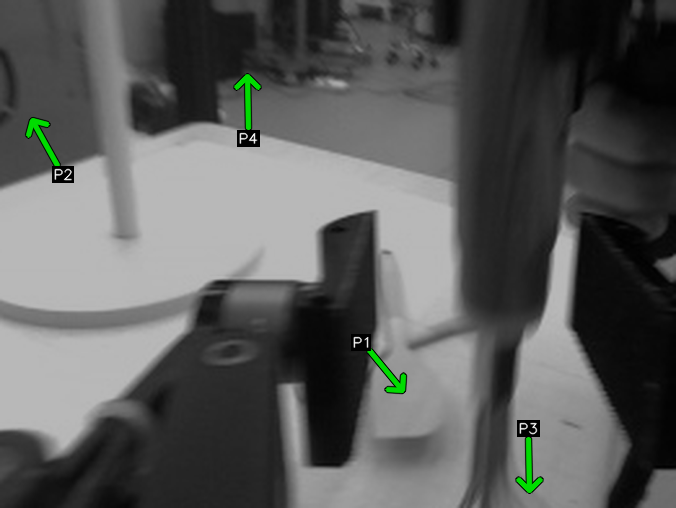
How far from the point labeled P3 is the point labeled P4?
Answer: 139.7 inches
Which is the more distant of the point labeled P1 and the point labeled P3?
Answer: the point labeled P1
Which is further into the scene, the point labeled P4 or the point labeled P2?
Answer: the point labeled P4
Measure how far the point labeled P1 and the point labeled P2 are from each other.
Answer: 69.9 inches
